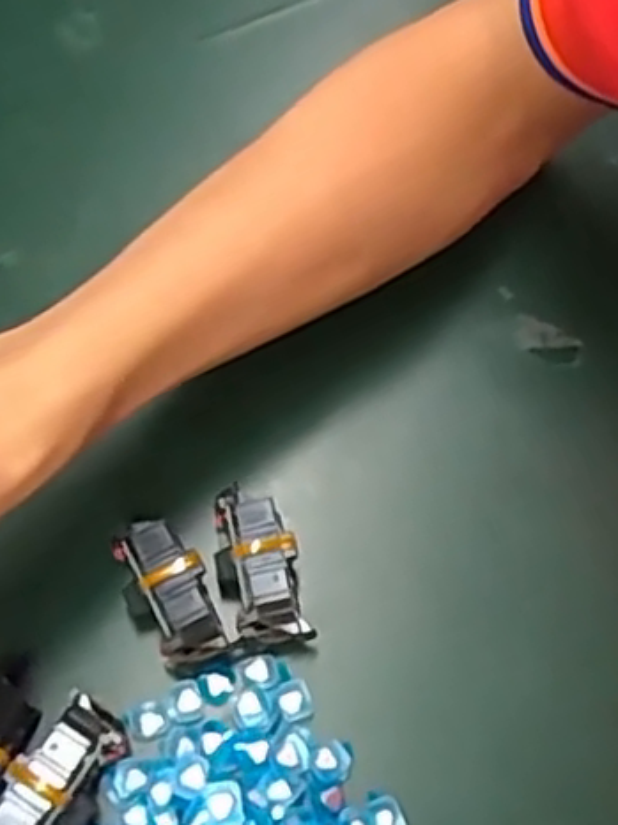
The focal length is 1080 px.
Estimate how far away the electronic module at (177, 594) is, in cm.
33.5
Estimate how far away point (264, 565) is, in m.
0.332
